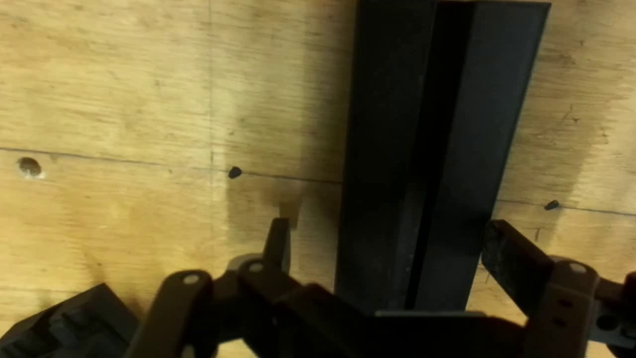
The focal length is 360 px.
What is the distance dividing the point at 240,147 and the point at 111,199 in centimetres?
6.5

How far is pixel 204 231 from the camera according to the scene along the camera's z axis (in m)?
0.17

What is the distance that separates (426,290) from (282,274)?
0.251 feet

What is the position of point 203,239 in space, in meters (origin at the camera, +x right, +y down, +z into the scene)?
(-0.055, 0.028, 0.175)

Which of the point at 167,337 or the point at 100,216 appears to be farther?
the point at 100,216

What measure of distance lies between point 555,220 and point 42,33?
22.6cm

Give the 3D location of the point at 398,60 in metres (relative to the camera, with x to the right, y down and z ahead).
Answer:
(0.026, -0.040, 0.120)

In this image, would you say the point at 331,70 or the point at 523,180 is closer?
the point at 331,70

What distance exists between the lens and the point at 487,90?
0.406 feet

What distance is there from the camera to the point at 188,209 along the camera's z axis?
0.549 ft

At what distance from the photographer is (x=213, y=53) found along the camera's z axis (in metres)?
0.14

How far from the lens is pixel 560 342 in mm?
77

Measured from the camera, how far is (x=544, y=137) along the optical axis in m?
0.15

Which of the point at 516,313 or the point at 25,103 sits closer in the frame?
the point at 25,103

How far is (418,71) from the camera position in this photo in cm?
12.0

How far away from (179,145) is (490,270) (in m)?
0.14

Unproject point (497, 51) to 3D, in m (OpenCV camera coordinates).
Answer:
(0.058, -0.042, 0.119)

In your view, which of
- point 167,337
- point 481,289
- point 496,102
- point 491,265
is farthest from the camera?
point 481,289

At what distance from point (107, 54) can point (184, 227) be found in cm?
7.9

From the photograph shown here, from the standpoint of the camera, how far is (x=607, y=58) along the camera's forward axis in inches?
5.45

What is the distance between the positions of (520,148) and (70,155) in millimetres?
191

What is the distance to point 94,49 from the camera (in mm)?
136

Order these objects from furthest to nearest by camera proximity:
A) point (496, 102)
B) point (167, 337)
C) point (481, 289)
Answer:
point (481, 289) → point (496, 102) → point (167, 337)
